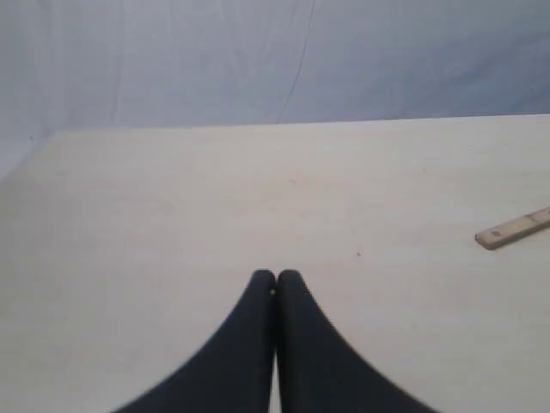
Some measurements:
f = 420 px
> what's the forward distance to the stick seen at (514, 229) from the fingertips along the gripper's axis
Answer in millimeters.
278 millimeters
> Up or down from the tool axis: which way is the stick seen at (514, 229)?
down
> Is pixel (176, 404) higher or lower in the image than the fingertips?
lower
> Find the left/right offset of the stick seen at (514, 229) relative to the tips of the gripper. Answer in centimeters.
23 centimeters right
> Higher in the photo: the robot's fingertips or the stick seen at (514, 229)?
the stick seen at (514, 229)
